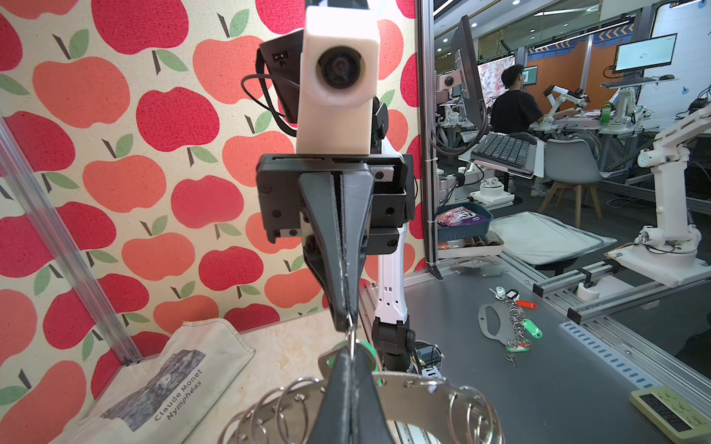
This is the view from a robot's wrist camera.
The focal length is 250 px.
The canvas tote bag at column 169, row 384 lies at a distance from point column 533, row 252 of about 1308 mm.
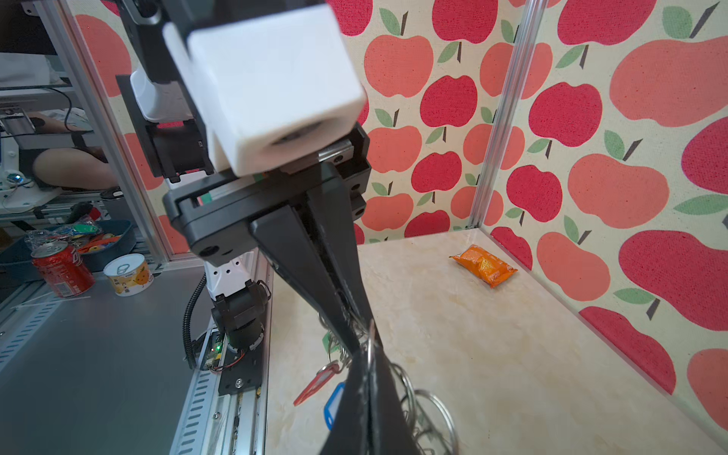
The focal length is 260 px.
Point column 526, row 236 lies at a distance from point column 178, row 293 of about 967 mm.
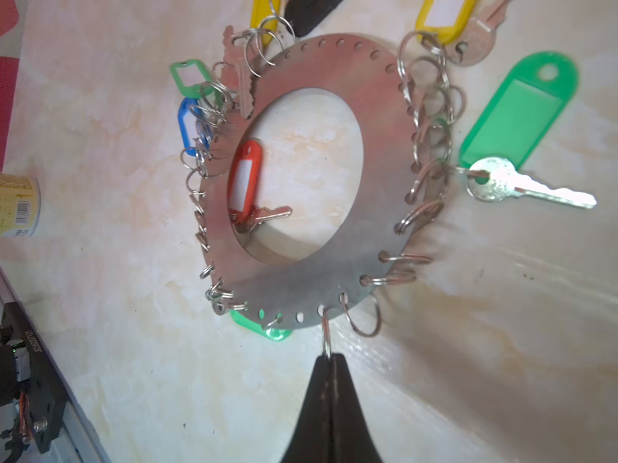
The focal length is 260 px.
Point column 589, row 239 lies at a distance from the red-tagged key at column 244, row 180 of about 158 mm.
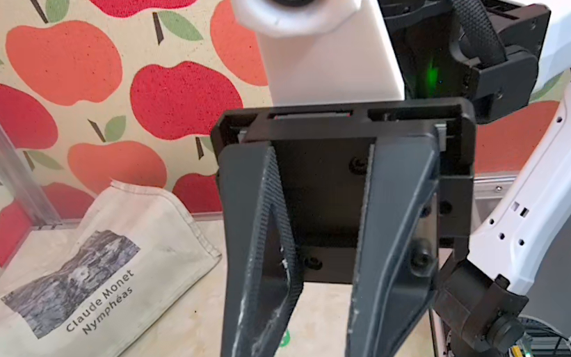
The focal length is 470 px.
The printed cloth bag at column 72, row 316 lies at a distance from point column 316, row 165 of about 563 mm.
